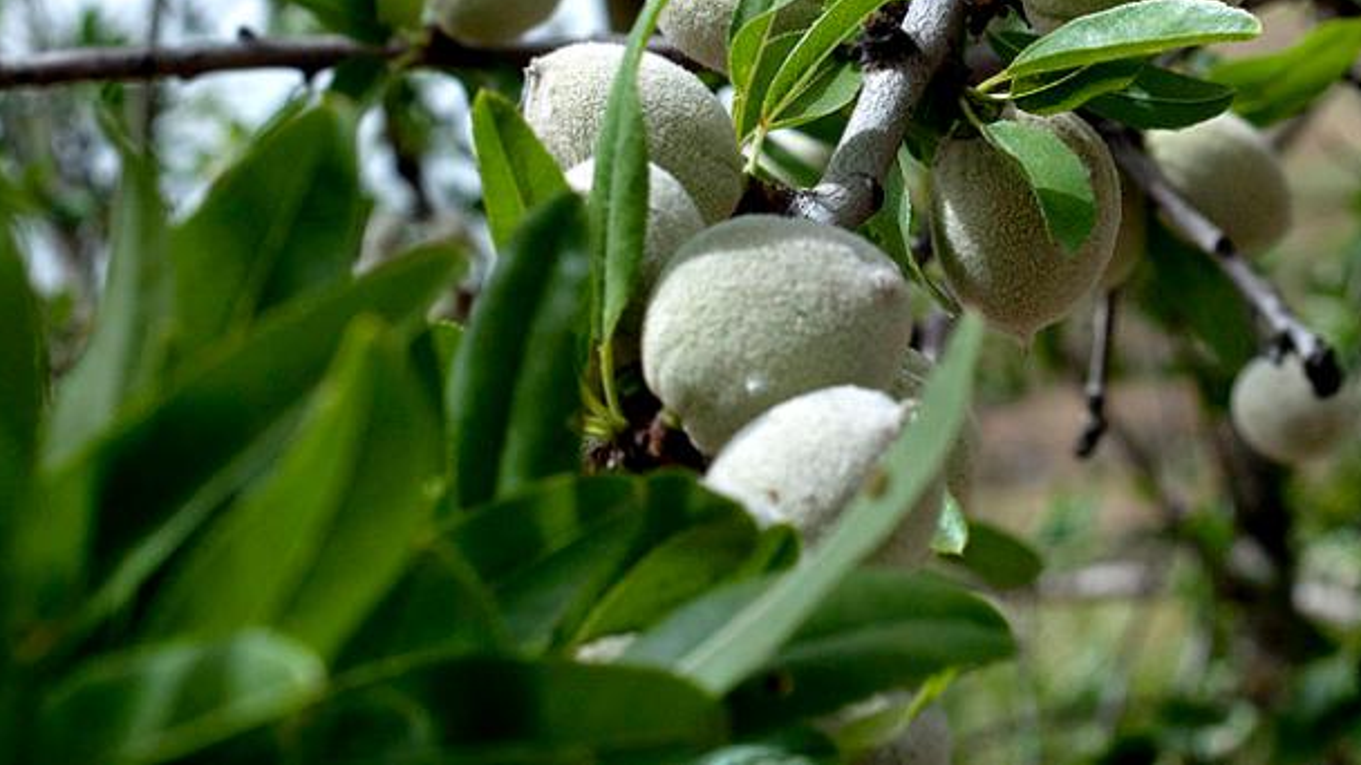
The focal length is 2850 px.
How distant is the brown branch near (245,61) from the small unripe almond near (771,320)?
around 0.20 meters
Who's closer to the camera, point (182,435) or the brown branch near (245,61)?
point (182,435)
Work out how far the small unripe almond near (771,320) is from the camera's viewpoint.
around 0.29 meters
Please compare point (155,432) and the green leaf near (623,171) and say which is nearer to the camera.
point (155,432)
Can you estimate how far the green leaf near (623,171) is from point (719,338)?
around 0.02 meters
